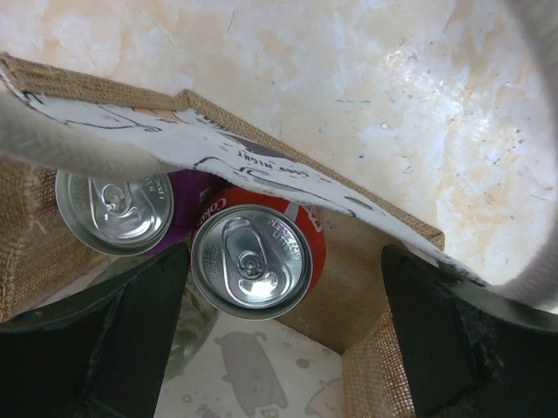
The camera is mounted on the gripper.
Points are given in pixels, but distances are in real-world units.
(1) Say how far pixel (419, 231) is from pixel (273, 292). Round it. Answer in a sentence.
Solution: Pixel (419, 231) and pixel (273, 292) sit about 15 centimeters from each other.
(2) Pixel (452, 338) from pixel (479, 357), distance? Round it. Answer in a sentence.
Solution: Between pixel (452, 338) and pixel (479, 357), the distance is 1 centimeter.
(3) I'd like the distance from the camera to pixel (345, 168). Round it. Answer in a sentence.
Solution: The distance from the camera to pixel (345, 168) comes out to 25 centimeters.
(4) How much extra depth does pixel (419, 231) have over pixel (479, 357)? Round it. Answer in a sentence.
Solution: Depth-wise, pixel (419, 231) exceeds pixel (479, 357) by 18 centimeters.
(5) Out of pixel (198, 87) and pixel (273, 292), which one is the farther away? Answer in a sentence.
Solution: For pixel (198, 87) versus pixel (273, 292), the deeper object is pixel (198, 87).
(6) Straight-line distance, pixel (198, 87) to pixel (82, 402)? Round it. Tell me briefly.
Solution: Straight-line distance, pixel (198, 87) to pixel (82, 402): 21 centimeters.
